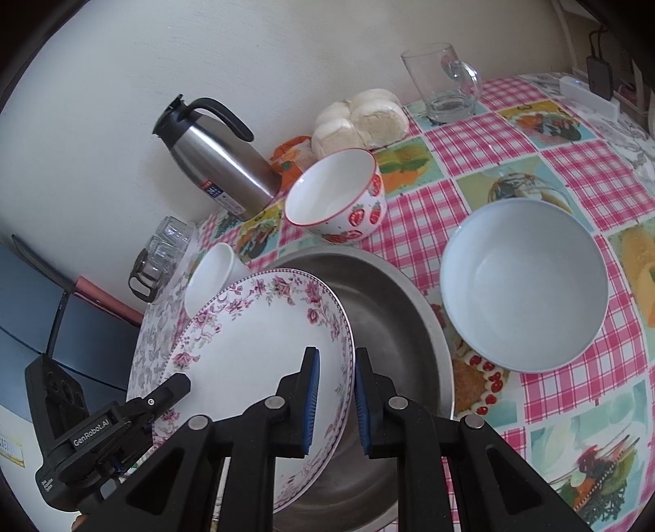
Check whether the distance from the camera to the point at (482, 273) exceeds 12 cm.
Yes.
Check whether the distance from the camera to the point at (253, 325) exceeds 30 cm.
No.
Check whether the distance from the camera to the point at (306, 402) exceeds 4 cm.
Yes.
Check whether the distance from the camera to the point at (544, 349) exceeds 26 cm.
No.
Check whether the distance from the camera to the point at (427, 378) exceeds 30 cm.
No.
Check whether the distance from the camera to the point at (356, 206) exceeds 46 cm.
No.
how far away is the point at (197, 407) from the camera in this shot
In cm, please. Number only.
16.8
